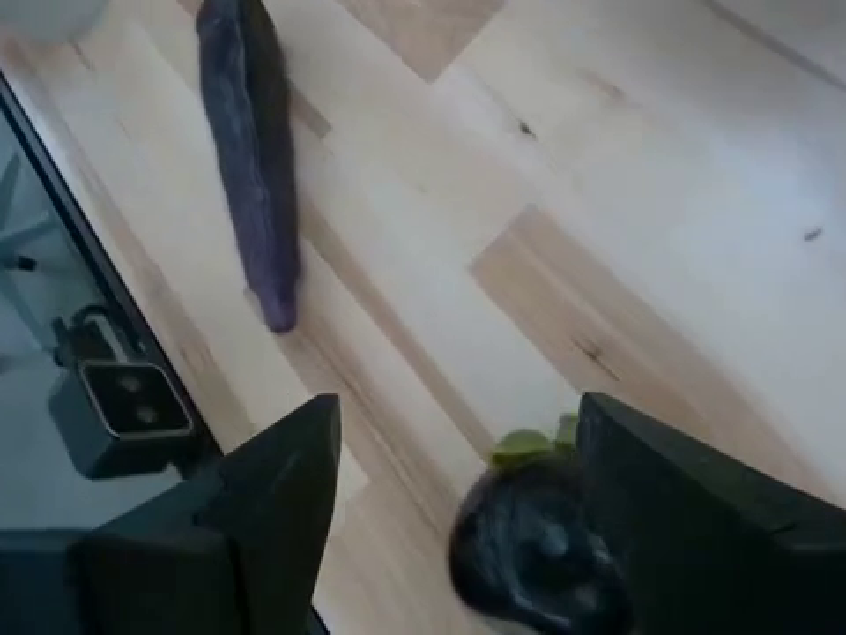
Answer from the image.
Input: In the gripper's own coordinates, how far up or down is the aubergine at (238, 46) from its approach axis?
Output: 3.1in up.
Input: Would you need to slide right to line up with the aubergine? Write 1 for yes and 0 for no.
Output: 0
Input: Along the gripper's pointing direction, would the aubergine lie beyond a 4in advance? Write 1 for yes and 0 for no.
Output: 1
